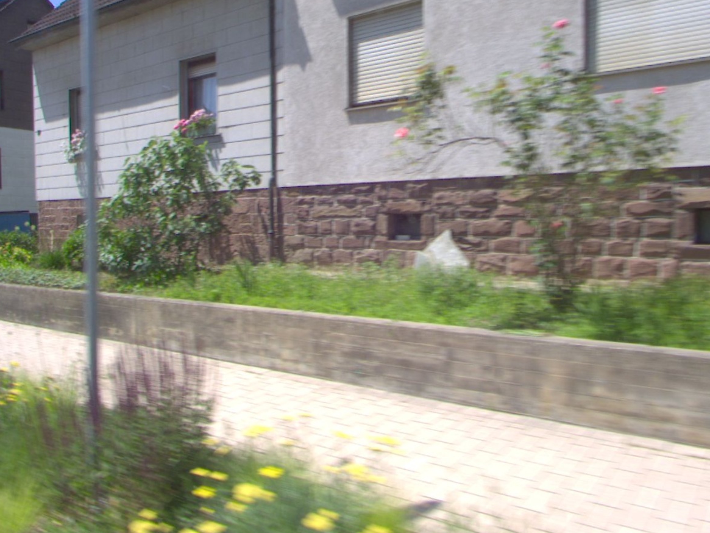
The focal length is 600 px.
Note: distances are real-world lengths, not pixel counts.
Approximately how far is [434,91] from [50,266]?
9.21 m

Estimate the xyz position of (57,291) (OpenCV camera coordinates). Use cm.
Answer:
(-427, 35, 865)

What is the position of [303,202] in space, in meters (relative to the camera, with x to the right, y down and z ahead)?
(-0.80, -0.96, 9.30)

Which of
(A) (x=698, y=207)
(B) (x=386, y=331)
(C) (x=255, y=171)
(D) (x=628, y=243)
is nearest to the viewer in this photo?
(B) (x=386, y=331)

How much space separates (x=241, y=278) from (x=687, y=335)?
4.74 meters

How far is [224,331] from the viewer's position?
21.3 ft

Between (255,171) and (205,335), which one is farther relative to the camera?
(255,171)

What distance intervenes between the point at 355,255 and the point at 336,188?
39.7 inches

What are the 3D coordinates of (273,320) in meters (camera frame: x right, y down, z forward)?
(-0.82, 0.52, 6.02)

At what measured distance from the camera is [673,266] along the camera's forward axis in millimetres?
6226

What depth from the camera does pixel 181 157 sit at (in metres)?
9.08

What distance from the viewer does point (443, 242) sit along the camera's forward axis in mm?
7771

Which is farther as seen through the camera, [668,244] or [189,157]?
[189,157]

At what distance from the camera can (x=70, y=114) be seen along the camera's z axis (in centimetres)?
1344

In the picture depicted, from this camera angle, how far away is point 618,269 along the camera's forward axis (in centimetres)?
657

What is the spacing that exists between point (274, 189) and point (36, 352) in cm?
410

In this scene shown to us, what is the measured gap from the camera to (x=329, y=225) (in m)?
9.00

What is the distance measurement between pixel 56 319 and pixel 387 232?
490 centimetres

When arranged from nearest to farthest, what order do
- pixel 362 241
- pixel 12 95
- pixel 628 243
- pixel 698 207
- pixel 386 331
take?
pixel 386 331
pixel 698 207
pixel 628 243
pixel 362 241
pixel 12 95

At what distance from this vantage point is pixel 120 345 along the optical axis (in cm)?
735

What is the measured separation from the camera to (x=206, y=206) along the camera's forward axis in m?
10.8

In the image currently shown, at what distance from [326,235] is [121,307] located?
3.06 m

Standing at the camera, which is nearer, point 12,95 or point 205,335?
point 205,335
